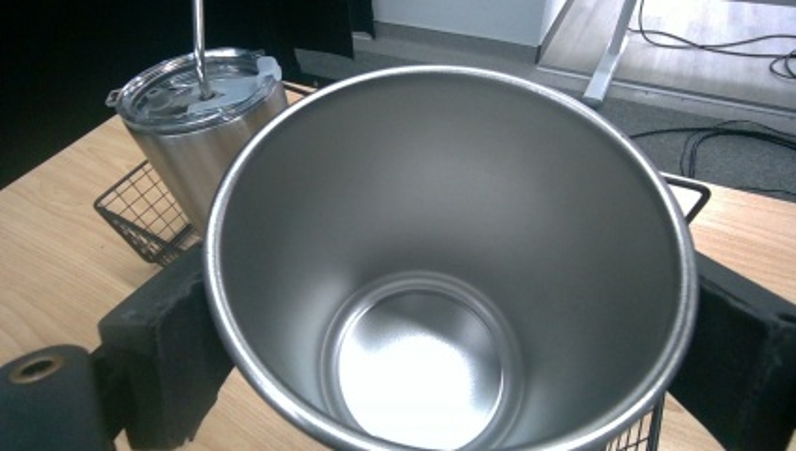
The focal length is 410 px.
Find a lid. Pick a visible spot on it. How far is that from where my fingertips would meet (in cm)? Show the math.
Where the fingertips would meet: pixel (429, 248), depth ~ 11.2 cm
Lid: pixel (158, 102), depth ~ 22.2 cm
Ahead = object depth - fingertip depth = 22.2 - 11.2 = 11.0 cm
Right of the fingertips ~ -14.0 cm
Down from the fingertips ~ -7.4 cm
Total distance = sqrt(ahead**2 + right**2 + down**2) = sqrt(11.0**2 + (-14.0)**2 + (-7.4)**2) = 19.3 cm
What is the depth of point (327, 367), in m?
0.101
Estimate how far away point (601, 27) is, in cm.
180.7
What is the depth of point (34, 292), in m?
0.350
